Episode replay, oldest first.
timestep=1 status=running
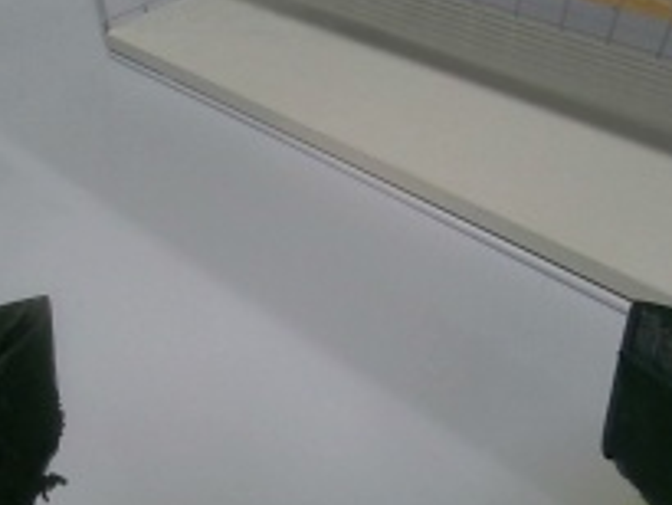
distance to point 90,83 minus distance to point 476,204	9.3 centimetres
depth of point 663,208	27.8 centimetres
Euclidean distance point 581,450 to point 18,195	24.2 centimetres
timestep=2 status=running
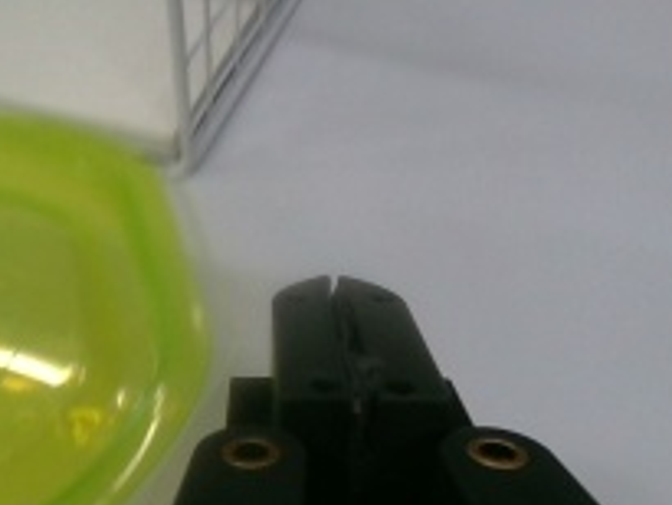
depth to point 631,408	18.9 centimetres
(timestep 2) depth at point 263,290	20.1 centimetres
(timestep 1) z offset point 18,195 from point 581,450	8.6 centimetres
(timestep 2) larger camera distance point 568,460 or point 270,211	point 270,211
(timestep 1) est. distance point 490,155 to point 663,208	6.7 centimetres
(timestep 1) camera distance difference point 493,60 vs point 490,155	6.2 centimetres
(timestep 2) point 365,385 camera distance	8.0 centimetres
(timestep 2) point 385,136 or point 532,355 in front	point 532,355
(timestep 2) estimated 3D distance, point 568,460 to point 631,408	2.4 centimetres
